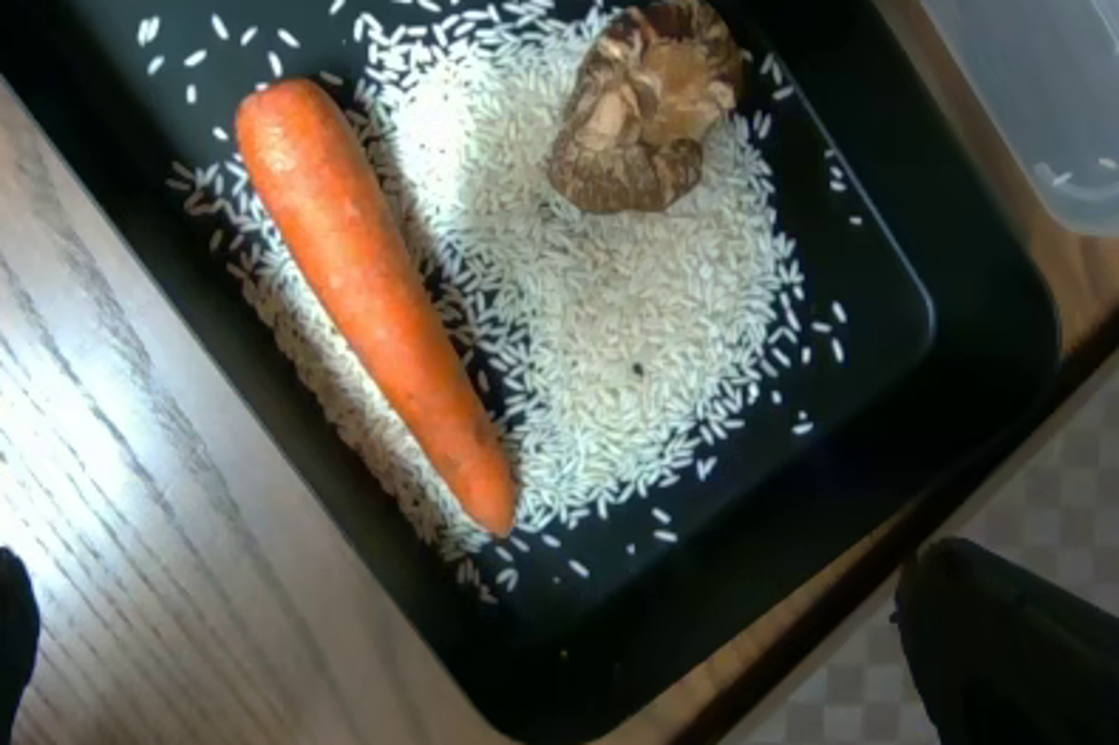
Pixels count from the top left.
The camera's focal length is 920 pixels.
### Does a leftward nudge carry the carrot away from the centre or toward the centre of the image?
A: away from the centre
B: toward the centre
A: away from the centre

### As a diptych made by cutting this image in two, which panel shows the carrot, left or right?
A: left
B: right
A: left

